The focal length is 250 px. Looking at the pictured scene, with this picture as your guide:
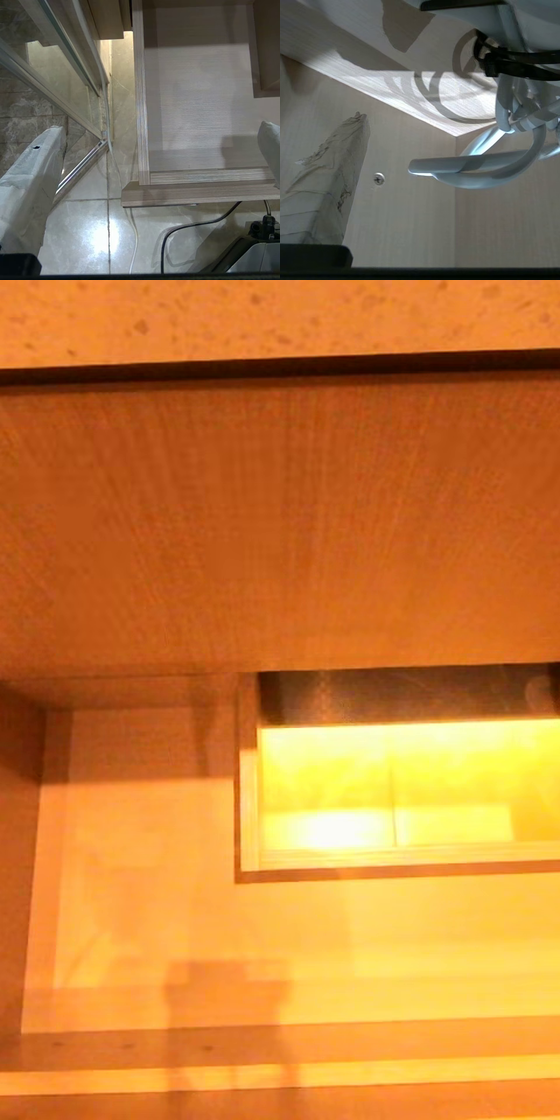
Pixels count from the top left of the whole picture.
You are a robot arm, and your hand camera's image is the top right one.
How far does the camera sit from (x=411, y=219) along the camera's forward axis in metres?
0.17

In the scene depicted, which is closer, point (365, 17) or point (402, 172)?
point (365, 17)

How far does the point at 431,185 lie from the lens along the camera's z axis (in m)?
0.19

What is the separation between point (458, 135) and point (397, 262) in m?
0.11

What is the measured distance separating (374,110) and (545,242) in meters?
0.14

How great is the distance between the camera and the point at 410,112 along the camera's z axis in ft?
0.59

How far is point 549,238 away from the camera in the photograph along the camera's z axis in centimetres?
15.8

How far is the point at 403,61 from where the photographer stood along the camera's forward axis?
0.13 meters

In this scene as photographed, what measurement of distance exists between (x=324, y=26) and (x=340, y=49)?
0.046 feet

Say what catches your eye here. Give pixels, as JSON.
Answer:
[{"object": "black tie", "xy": [543, 57]}]

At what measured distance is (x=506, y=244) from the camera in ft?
0.57

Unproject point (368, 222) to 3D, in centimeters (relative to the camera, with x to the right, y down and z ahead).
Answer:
(-3.0, 4.8, 15.0)

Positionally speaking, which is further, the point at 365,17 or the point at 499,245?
the point at 499,245

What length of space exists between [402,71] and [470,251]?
142mm

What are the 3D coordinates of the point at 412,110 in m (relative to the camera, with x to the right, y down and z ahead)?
(-0.005, -0.021, 0.178)

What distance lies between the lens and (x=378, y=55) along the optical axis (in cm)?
13.0

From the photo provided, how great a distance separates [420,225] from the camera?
0.17m
